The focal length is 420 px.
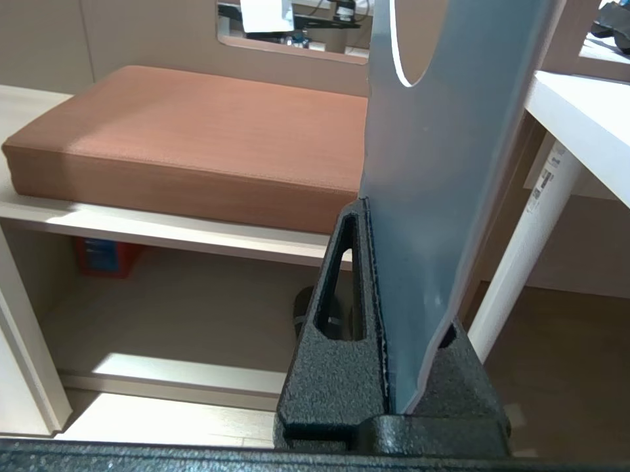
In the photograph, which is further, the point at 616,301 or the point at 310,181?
the point at 616,301

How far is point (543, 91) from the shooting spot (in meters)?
0.405

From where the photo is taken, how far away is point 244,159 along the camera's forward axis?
627 mm

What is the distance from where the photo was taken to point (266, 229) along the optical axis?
2.114ft

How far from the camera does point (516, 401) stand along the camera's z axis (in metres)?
0.917

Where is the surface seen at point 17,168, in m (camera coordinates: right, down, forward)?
(-0.425, -0.097, 0.616)

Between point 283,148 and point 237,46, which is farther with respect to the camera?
point 237,46

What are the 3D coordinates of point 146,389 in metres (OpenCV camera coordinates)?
(-0.321, 0.295, 0.816)

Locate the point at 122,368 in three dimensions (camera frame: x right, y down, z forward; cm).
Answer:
(-36.5, 25.4, 81.4)

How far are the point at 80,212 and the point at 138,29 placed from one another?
0.477 metres

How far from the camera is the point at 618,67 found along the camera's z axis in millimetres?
437

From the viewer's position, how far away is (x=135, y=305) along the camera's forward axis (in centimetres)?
92.6

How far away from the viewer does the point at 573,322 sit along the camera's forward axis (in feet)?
3.690

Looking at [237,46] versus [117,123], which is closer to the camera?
[117,123]

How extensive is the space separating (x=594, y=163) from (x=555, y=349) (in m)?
0.905

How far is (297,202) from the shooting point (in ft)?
2.030

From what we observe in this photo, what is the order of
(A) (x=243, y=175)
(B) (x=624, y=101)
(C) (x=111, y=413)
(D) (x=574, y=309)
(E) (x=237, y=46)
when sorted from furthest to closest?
(D) (x=574, y=309)
(E) (x=237, y=46)
(C) (x=111, y=413)
(A) (x=243, y=175)
(B) (x=624, y=101)

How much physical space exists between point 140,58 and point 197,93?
217 millimetres

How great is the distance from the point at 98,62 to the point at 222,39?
0.278m

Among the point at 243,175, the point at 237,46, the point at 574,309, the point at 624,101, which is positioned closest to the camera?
the point at 624,101

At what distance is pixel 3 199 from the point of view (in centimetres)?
62.9

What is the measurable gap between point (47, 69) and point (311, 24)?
584 mm

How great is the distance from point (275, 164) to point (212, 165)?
0.090m
